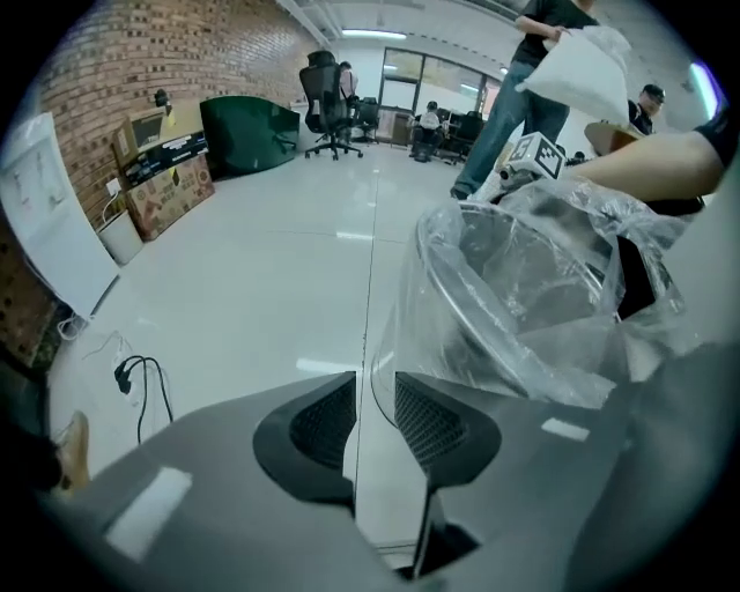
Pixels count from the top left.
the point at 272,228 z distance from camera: 62.8 cm
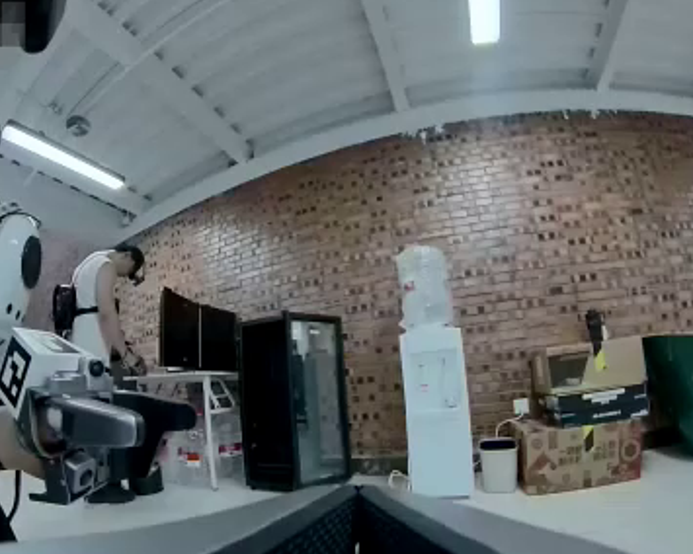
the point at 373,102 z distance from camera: 243.7 cm
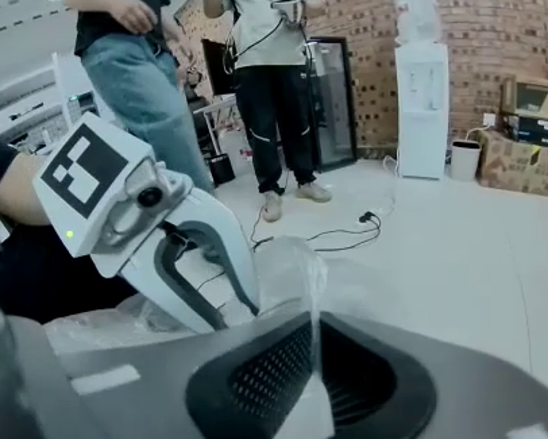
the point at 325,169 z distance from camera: 163.6 cm
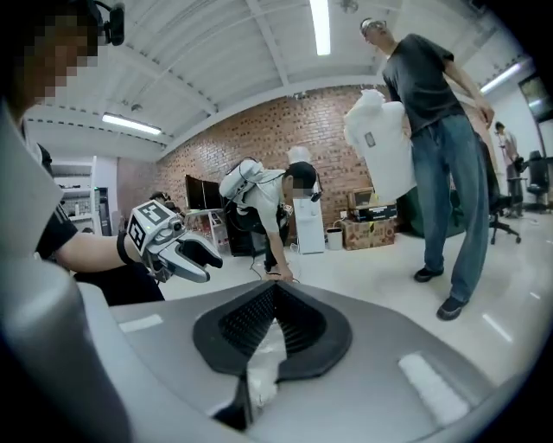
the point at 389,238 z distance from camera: 123.5 cm
